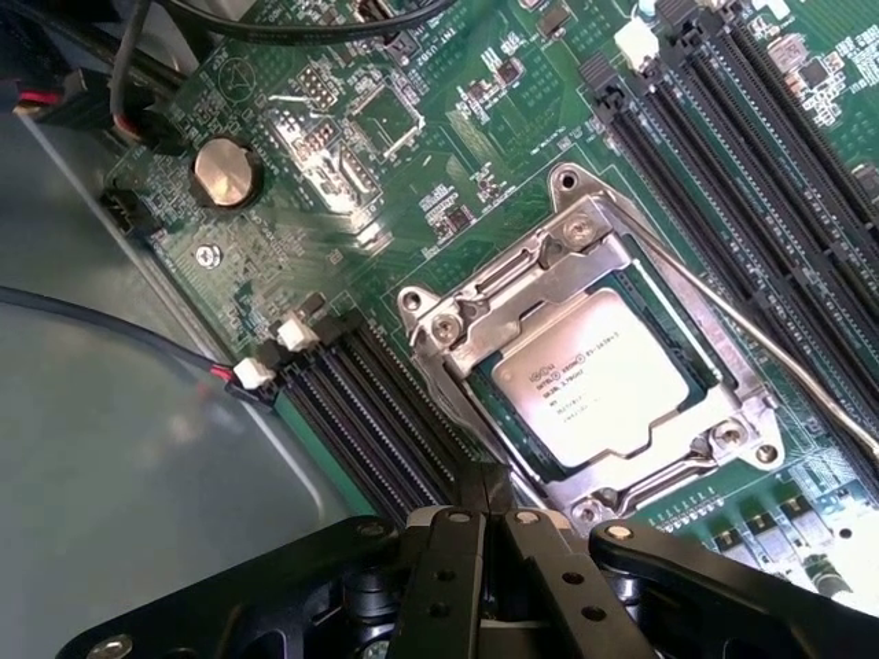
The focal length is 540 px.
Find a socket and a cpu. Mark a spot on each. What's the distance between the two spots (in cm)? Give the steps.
Socket: at (444, 327), depth ~ 15.7 cm
Cpu: at (592, 391), depth ~ 14.8 cm
Difference across the image ~ 4.4 cm
Depth difference = 15.7 - 14.8 = 0.9 cm
Total distance = sqrt(difference across the image**2 + depth difference**2) = sqrt(4.4**2 + 0.9**2) = 4.5 cm
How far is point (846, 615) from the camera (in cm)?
7.5
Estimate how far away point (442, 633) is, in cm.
7.0
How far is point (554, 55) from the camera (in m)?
0.14
